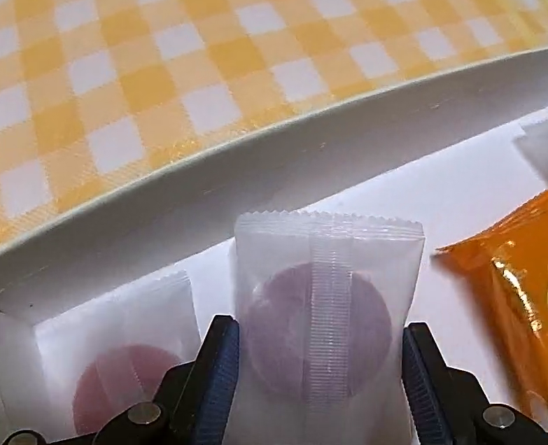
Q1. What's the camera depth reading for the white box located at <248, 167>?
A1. Roughly 11.4 cm

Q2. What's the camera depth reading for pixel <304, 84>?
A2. Roughly 15.3 cm

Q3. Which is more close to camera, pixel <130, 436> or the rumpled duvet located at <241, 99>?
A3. There isn't a rumpled duvet in this view.

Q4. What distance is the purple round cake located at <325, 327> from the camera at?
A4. Roughly 11.4 cm

